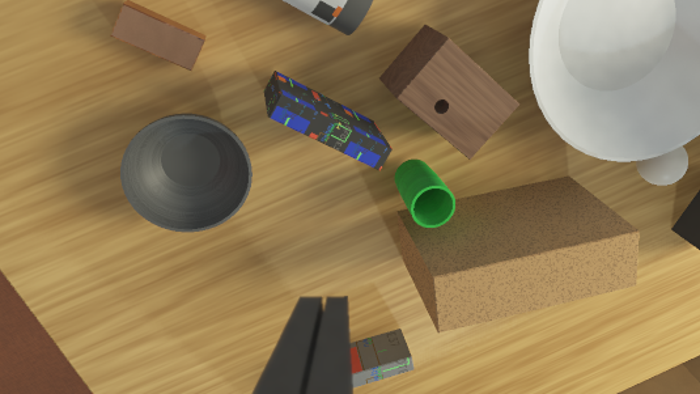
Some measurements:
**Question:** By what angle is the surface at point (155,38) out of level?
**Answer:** around 0 deg

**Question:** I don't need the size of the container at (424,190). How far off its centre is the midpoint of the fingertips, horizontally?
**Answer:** around 0.162 m

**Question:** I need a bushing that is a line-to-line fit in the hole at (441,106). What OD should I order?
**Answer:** around 0.010 m

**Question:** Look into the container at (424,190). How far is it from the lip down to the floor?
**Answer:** around 0.054 m

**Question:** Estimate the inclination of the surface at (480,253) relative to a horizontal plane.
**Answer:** around 90 deg

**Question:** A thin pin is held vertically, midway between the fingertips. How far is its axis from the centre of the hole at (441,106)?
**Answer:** around 0.122 m

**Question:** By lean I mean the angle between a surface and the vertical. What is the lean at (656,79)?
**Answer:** around 46 deg

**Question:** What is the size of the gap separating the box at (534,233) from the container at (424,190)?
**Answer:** around 0.010 m

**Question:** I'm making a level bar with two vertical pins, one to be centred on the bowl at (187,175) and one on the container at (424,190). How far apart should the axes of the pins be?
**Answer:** around 0.168 m

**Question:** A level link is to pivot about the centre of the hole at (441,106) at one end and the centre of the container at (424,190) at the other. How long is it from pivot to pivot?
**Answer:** around 0.073 m

